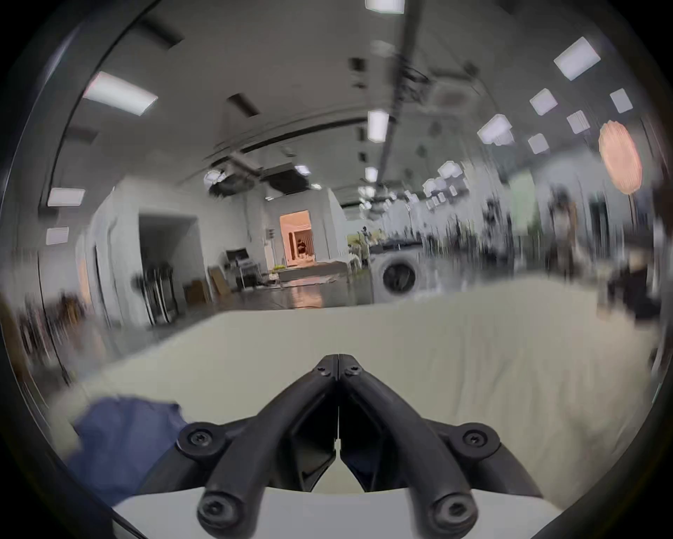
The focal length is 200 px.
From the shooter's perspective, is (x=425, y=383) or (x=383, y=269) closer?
(x=425, y=383)

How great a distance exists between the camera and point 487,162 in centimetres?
509.0

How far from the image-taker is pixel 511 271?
3.171 meters

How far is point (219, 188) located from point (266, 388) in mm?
6715

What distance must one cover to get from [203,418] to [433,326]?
2.254ft

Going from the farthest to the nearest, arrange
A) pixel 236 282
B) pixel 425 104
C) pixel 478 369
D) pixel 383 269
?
pixel 236 282 > pixel 425 104 > pixel 383 269 > pixel 478 369

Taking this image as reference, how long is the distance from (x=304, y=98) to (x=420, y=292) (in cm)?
585.7

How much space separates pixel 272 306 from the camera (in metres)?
3.349

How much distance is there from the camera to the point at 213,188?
517.7 centimetres

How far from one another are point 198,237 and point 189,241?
1.272 feet

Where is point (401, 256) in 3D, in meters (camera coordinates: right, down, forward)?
(0.653, -0.139, 1.954)

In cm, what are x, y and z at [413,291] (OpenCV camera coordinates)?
(81.4, 23.1, 200.2)

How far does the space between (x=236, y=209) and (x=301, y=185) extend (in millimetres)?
2429

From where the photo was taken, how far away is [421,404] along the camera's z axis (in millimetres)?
289

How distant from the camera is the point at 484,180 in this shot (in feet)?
17.237

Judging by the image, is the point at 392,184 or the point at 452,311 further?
the point at 392,184

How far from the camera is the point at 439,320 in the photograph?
0.632 meters

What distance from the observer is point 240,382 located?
0.406 meters

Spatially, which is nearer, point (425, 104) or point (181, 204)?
point (425, 104)

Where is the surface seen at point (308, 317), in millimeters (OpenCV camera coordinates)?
(-127, 214, 877)

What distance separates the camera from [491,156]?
4.991m

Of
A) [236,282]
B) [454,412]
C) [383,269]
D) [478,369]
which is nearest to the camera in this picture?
[454,412]

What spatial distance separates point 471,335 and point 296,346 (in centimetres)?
54.6
